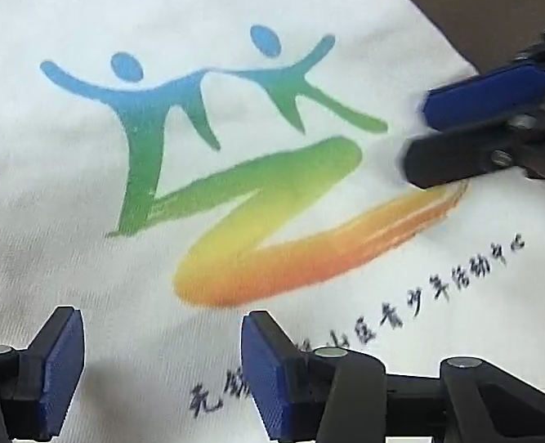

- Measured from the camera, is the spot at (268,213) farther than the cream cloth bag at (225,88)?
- no
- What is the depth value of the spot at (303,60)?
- about 0.270 meters
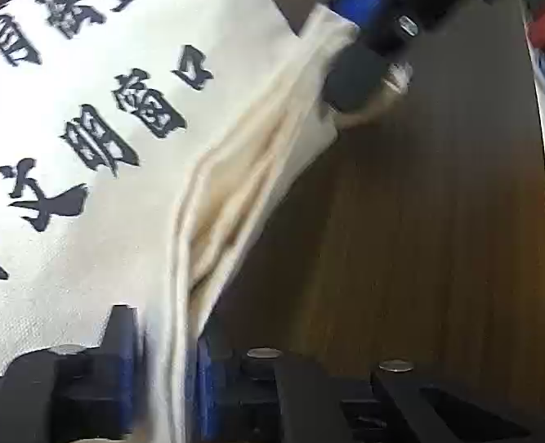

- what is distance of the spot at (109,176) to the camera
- about 0.197 meters
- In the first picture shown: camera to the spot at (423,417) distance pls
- about 0.101 meters
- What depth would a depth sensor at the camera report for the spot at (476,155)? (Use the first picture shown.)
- about 0.192 meters
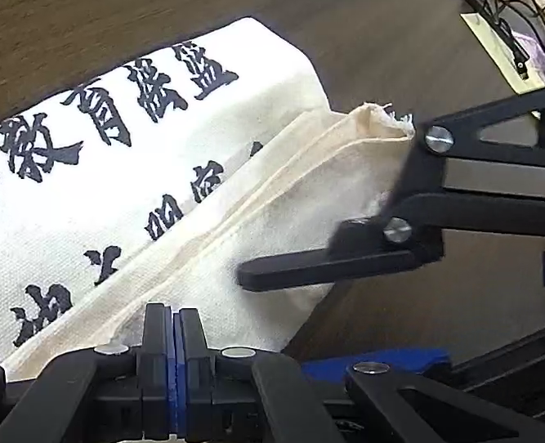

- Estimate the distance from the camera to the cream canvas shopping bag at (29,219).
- about 0.172 meters
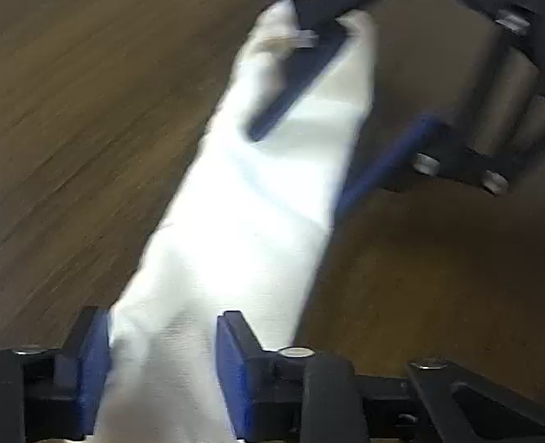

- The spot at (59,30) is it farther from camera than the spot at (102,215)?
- yes
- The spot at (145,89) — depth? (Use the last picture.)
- about 0.299 meters
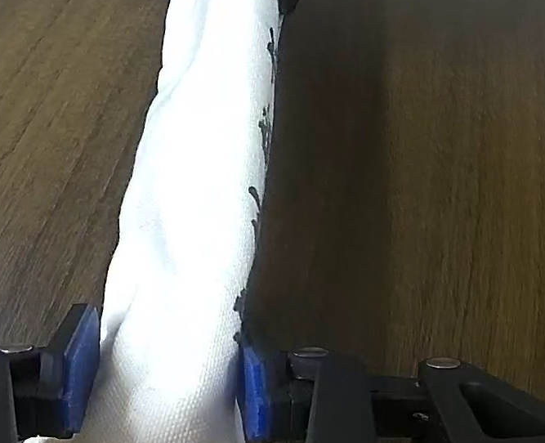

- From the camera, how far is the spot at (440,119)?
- about 0.250 meters
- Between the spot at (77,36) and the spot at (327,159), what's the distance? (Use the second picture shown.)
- about 0.121 meters
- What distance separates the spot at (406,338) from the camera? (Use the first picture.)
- about 0.202 meters
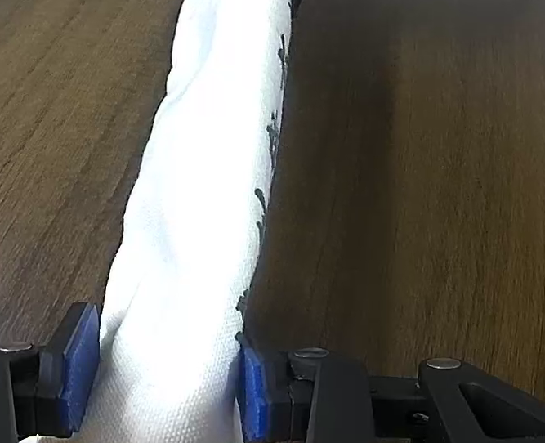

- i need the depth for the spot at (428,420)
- about 0.089 meters
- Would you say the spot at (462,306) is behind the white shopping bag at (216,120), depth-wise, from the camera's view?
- yes
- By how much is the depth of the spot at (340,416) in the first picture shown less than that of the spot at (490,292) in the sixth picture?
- 0.119 meters
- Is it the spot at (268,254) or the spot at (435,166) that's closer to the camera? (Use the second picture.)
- the spot at (268,254)
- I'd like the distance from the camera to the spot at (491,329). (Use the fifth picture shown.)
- about 0.203 meters
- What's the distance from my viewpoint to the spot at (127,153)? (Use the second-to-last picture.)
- about 0.230 meters
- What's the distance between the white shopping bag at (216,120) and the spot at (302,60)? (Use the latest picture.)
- about 0.107 meters
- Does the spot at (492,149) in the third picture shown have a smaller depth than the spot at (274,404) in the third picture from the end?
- no
